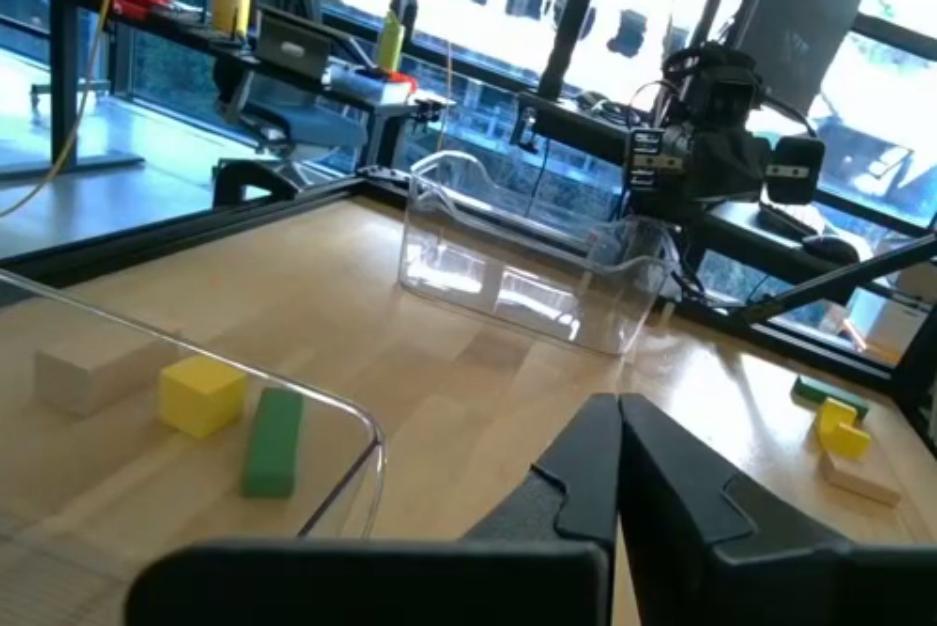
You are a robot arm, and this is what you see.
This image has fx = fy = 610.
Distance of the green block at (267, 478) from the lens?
30.6 centimeters
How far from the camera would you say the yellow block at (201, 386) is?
32.9 centimeters
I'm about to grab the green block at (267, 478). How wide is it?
2.5 centimeters
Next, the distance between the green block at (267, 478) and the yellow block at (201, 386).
6.8 centimeters
